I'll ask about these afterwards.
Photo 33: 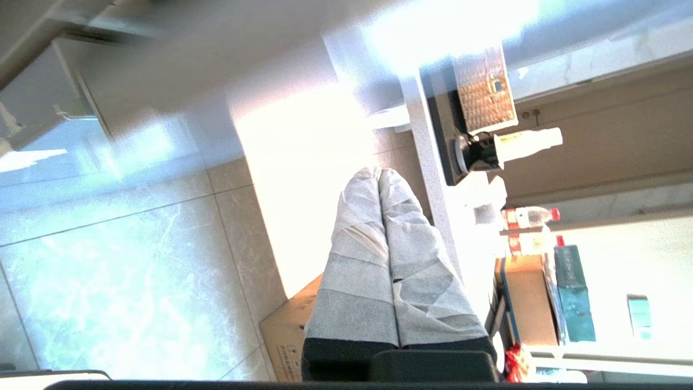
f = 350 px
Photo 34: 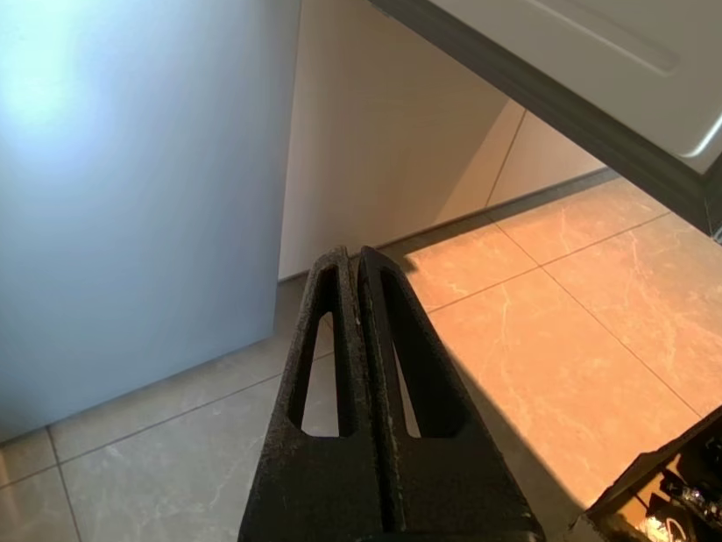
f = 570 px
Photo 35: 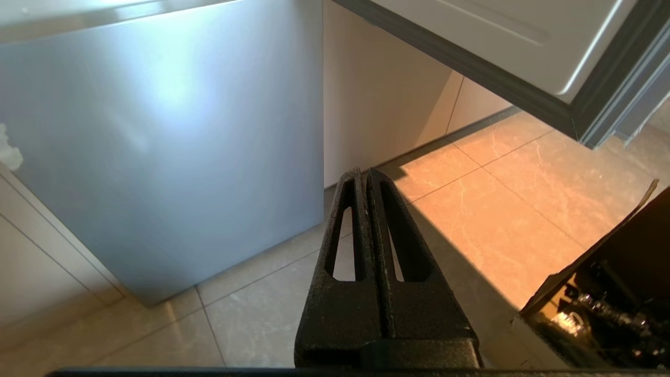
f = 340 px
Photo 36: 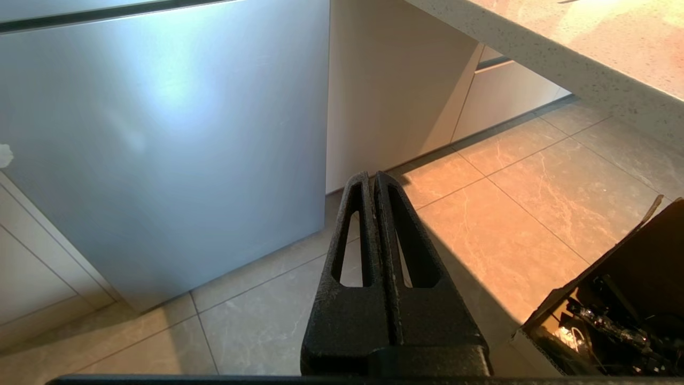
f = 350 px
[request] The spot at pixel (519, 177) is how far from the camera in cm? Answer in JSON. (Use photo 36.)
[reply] {"estimate_cm": 135.3}
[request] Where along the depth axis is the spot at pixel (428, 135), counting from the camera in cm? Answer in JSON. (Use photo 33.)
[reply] {"estimate_cm": 65.3}
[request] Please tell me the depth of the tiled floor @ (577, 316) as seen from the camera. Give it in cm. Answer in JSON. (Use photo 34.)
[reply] {"estimate_cm": 131.1}
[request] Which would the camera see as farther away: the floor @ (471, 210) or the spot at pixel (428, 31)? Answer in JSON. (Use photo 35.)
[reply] {"estimate": "floor @ (471, 210)"}
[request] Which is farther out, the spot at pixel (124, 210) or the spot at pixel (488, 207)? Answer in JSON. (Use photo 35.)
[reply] {"estimate": "spot at pixel (488, 207)"}
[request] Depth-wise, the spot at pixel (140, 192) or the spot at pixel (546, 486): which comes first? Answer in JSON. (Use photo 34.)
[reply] {"estimate": "spot at pixel (140, 192)"}
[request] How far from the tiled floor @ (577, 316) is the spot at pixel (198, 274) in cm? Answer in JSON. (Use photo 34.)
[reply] {"estimate_cm": 86.2}
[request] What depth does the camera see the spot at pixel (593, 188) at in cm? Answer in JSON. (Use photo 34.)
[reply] {"estimate_cm": 164.9}
